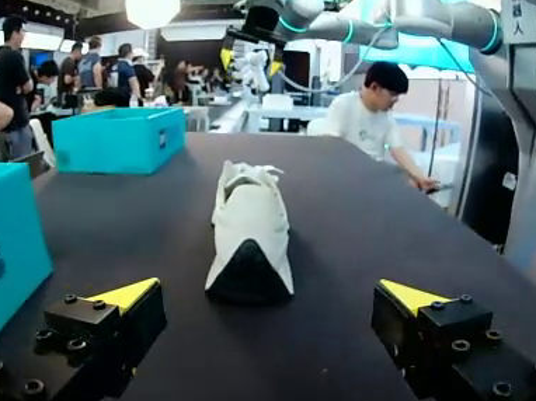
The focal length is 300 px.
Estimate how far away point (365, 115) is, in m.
1.592
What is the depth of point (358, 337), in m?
0.237
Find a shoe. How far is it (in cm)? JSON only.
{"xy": [251, 269], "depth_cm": 26.6}
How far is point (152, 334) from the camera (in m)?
0.088
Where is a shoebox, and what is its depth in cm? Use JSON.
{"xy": [126, 140], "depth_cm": 65.5}
